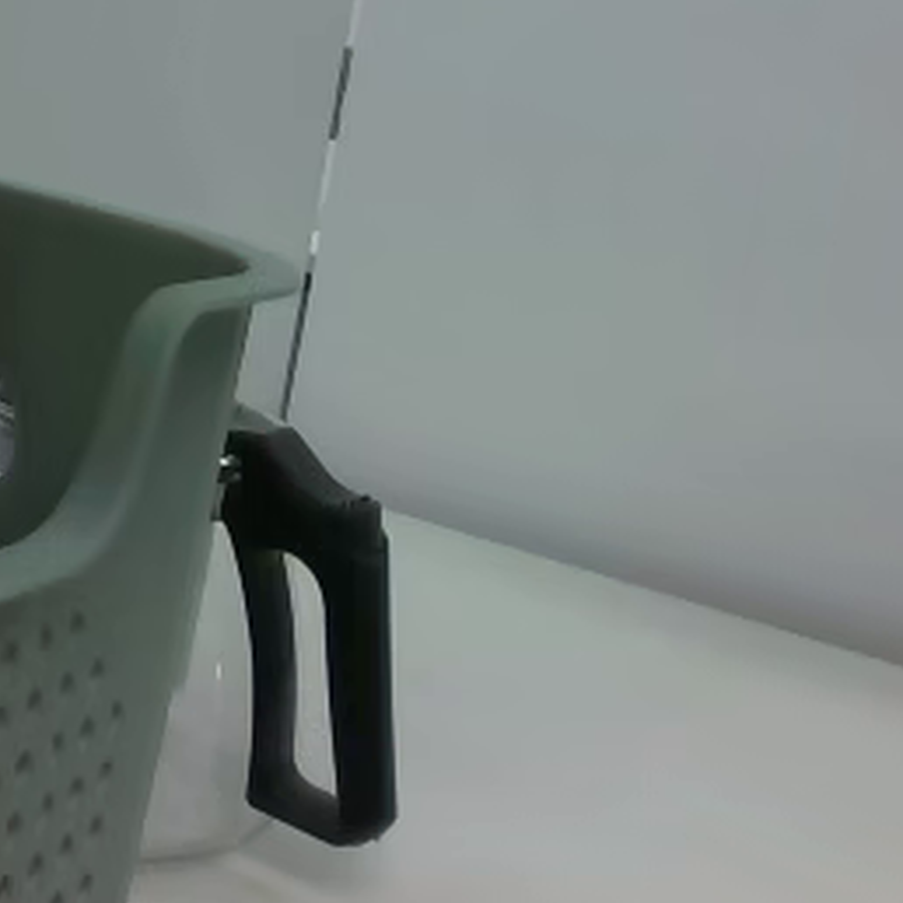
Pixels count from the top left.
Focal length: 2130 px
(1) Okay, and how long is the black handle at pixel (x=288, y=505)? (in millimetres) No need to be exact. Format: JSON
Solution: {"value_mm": 108}
